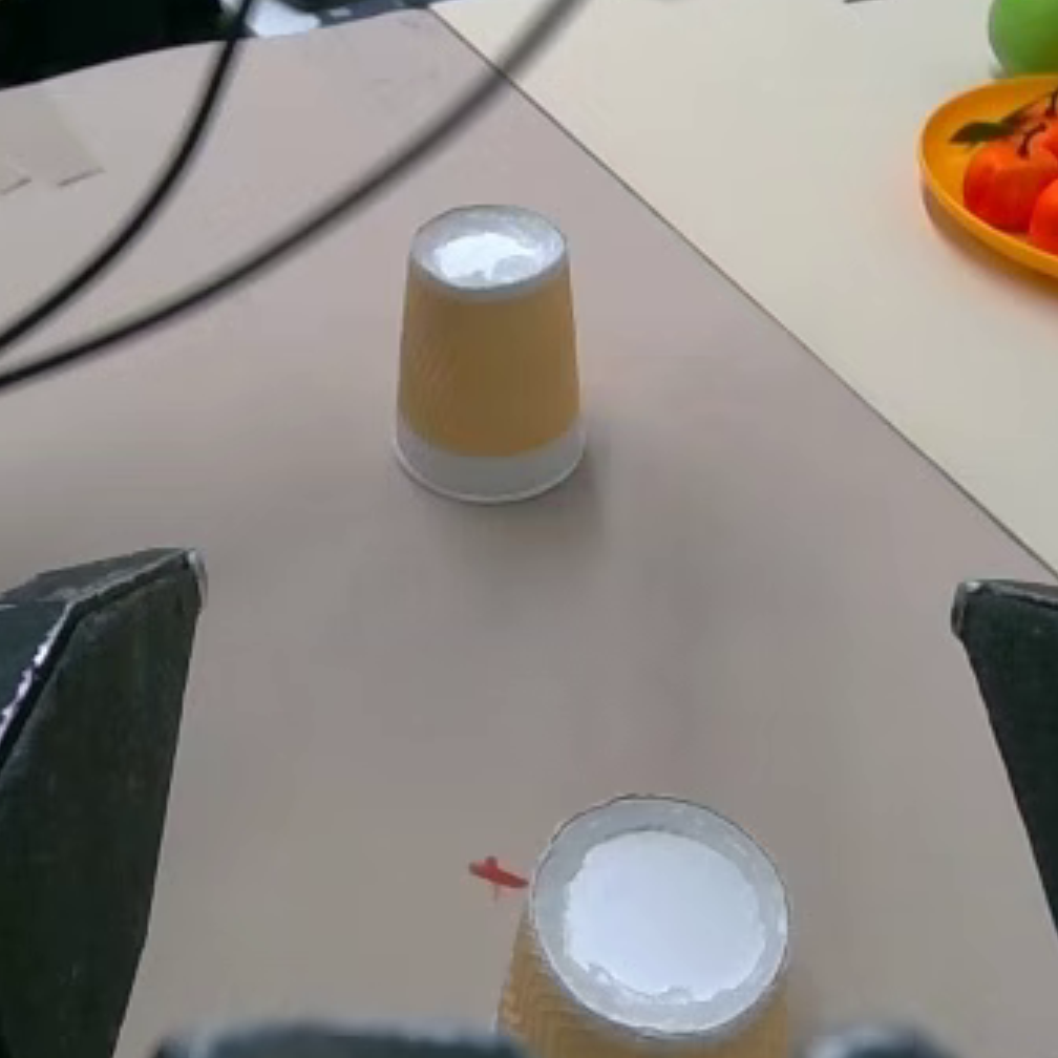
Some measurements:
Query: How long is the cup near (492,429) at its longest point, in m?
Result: 0.100 metres.
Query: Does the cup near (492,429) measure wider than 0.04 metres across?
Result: Yes.
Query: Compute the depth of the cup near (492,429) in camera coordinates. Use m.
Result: 0.417 metres.
